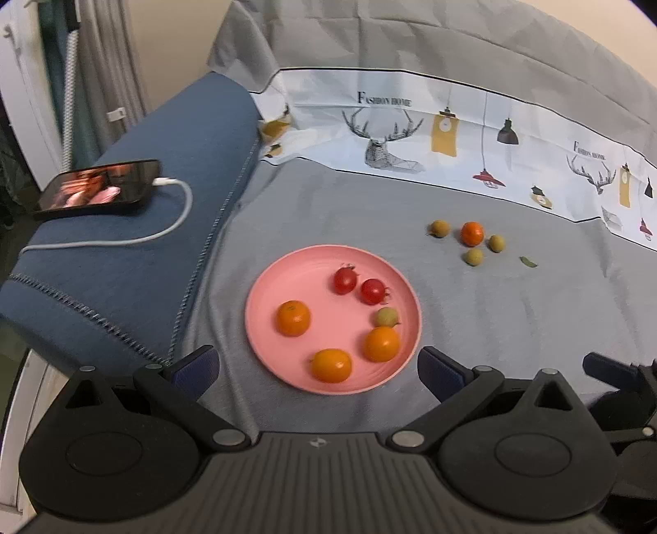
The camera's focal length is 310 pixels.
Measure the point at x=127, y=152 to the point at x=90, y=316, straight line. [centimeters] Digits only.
24.5

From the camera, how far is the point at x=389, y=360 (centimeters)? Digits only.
31.6

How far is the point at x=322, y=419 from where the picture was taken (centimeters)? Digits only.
28.9

